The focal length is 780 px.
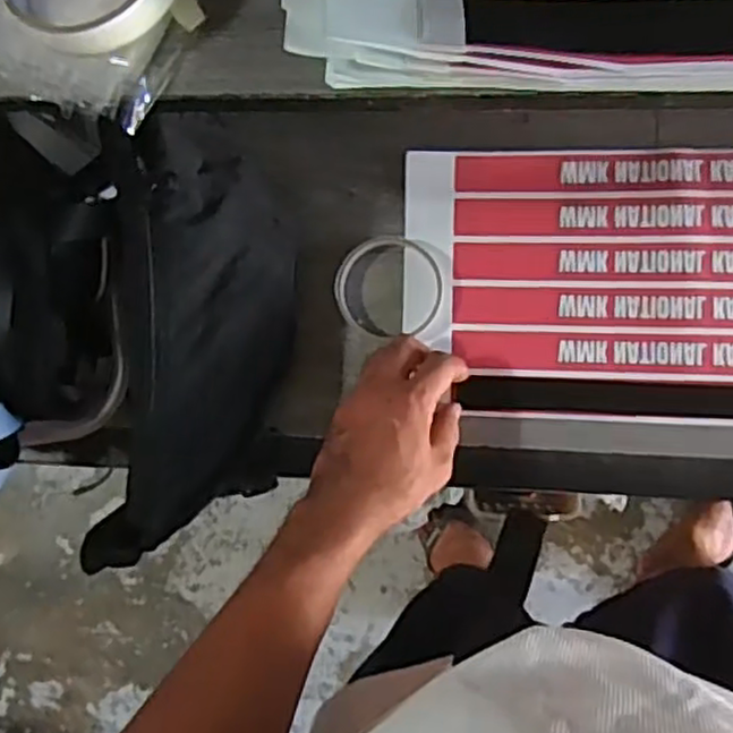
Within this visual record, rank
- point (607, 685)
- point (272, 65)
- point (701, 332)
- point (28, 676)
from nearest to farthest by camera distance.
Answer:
point (272, 65) → point (607, 685) → point (701, 332) → point (28, 676)

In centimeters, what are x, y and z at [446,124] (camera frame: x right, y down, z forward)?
(6.5, -19.8, 62.8)

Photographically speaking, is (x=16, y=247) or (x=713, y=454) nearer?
(x=16, y=247)

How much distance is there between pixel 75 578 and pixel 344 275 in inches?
45.37

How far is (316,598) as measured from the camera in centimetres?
49.0

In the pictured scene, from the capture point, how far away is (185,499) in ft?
1.829

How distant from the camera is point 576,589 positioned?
136.7 centimetres

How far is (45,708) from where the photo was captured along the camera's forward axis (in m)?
1.515

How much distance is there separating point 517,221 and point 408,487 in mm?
233

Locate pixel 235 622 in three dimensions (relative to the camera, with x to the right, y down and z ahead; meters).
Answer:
(-0.077, 0.148, 0.465)

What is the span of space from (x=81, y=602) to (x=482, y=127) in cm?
121.1

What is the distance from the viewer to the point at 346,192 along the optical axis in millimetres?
645

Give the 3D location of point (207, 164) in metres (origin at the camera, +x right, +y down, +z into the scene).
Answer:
(-0.110, -0.140, 0.527)

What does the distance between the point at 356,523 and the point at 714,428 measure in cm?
30.4

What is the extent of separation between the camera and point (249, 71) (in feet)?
1.135

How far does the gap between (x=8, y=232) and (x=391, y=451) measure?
0.309 meters

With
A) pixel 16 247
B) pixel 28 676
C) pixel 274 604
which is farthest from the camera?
pixel 28 676

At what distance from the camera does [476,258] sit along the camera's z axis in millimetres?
627

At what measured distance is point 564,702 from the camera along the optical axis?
0.373 m

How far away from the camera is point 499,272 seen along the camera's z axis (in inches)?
24.71

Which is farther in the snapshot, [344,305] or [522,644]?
[344,305]

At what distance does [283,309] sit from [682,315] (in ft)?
1.009

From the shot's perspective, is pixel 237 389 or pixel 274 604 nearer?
pixel 274 604
